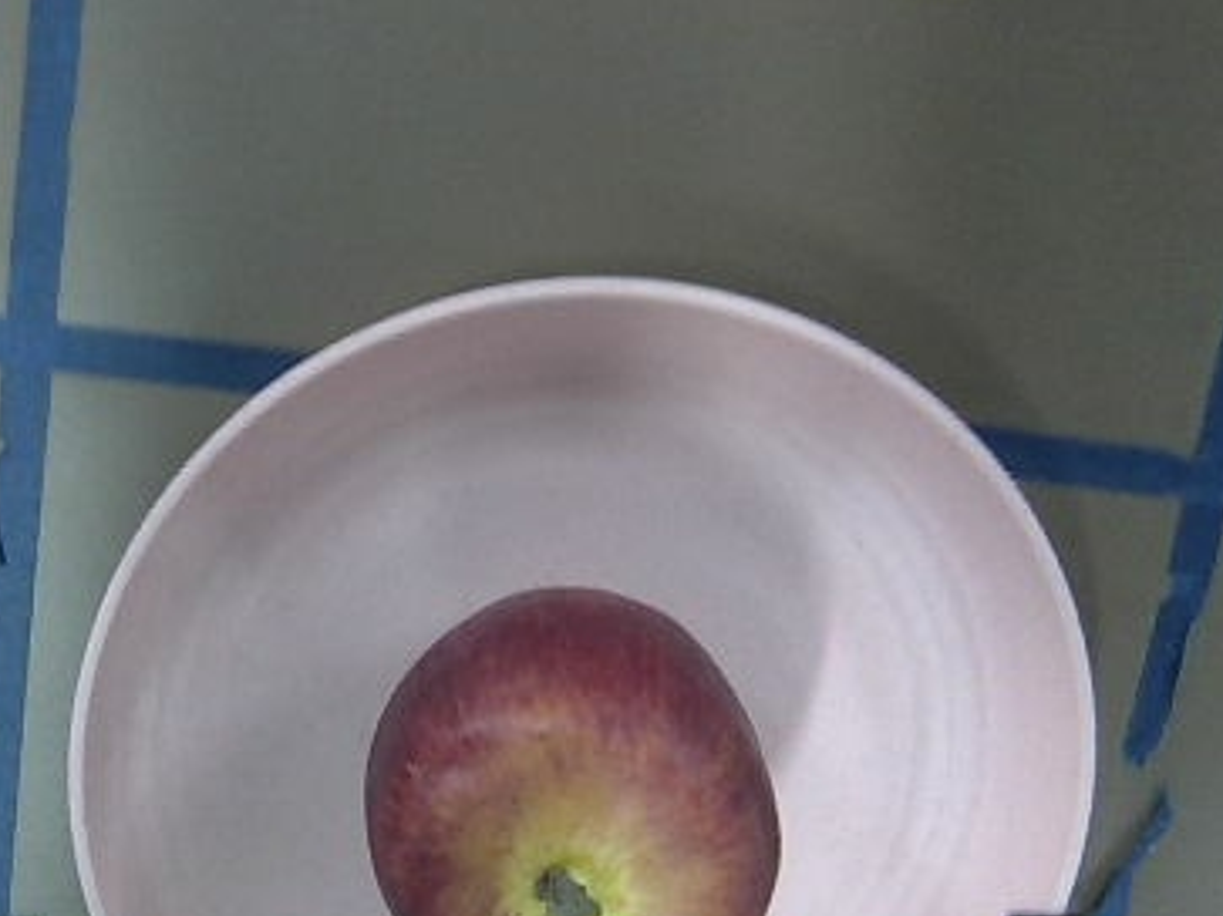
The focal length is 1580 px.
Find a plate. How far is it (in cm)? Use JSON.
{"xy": [672, 446], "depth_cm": 30.5}
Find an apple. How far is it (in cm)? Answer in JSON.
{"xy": [567, 793], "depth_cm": 25.4}
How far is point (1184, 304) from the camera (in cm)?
30.9
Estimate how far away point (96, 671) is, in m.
0.291
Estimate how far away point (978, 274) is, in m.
0.307
